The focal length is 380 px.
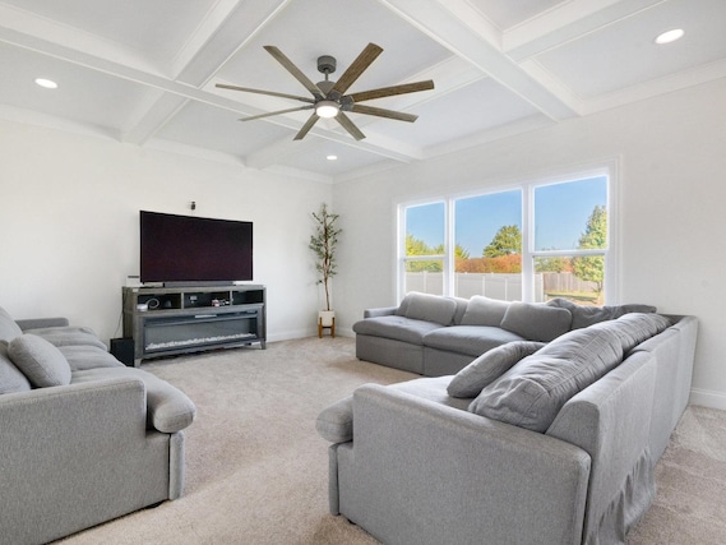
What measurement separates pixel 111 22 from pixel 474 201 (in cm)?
403

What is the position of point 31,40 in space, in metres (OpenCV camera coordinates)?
(-2.23, -1.56, 2.49)

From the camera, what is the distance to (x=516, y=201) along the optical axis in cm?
457

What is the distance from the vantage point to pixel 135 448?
1.69 metres

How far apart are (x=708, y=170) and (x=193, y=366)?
5.22 meters

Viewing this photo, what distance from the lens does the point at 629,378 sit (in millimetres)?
1368

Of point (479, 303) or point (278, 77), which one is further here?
point (479, 303)

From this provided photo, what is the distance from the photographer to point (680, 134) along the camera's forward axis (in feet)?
11.1

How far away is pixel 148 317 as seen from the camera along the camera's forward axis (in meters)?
4.29

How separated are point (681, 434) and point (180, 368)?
176 inches

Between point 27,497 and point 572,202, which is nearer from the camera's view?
point 27,497

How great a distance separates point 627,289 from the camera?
146 inches

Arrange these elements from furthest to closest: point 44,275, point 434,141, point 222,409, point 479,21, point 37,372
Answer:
1. point 434,141
2. point 44,275
3. point 222,409
4. point 479,21
5. point 37,372

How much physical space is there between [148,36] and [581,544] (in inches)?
143

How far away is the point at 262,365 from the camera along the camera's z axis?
4.39m

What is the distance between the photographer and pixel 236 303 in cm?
531

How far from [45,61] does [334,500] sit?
12.7 feet

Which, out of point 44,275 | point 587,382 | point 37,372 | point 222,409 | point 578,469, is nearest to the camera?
point 578,469

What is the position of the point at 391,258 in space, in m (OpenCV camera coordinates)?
(0.41, -0.21, 5.81)

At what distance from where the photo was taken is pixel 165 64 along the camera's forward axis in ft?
9.81

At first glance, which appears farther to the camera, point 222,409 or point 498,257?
point 498,257

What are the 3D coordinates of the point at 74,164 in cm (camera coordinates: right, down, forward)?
(-326, -123, 421)

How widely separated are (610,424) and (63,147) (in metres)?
5.35
